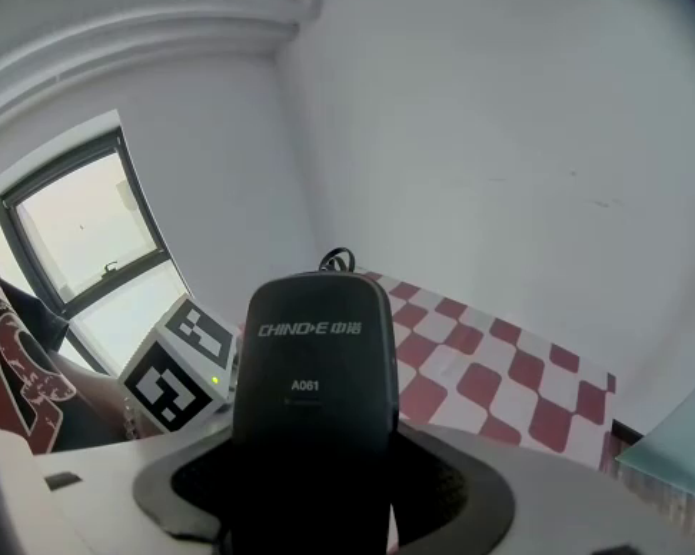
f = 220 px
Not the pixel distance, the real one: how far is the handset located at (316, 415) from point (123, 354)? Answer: Just about 198.1 centimeters.
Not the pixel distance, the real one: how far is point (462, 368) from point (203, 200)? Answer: Just about 143.9 centimeters.
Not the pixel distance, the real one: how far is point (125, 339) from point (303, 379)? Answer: Just about 192.4 centimeters.
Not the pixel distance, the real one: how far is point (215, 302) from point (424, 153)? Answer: Just about 146.1 centimeters.
